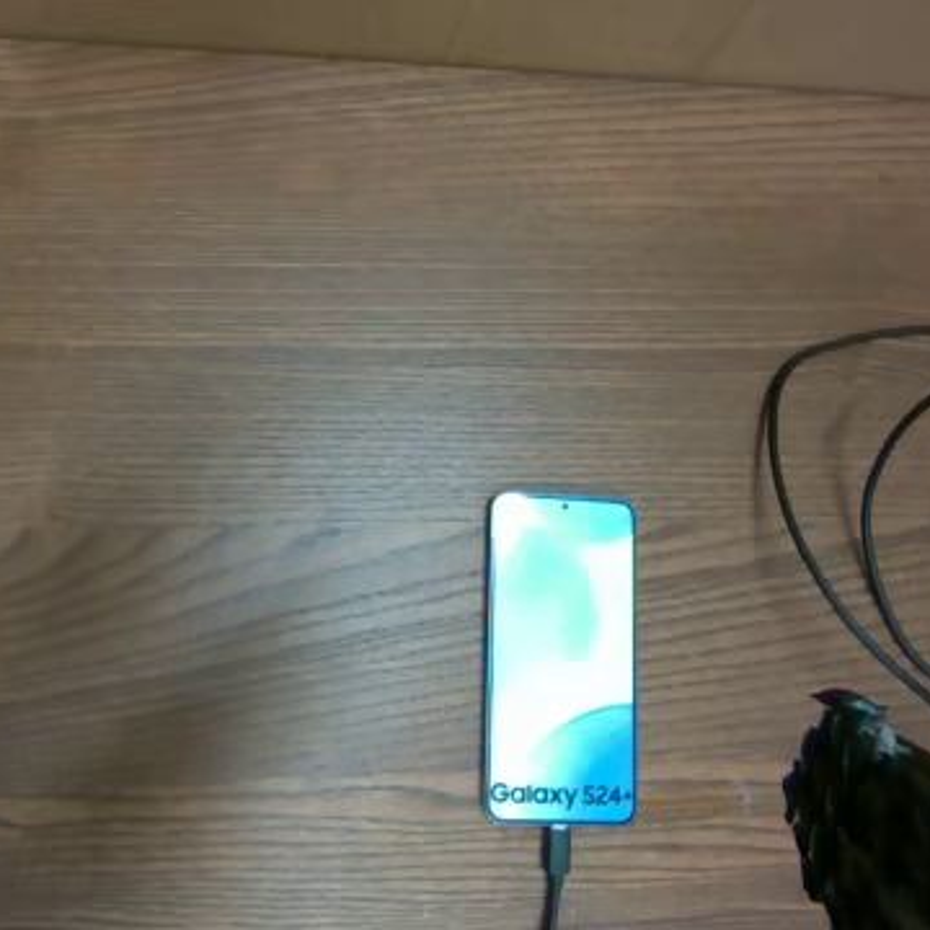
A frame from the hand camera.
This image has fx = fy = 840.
> In the photo, does the phone appear to the left of the hand? Format: JSON
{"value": false}
> After a 0.53 m push forward along its pointing axis, is the end effector still shy of the phone? Format: JSON
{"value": false}
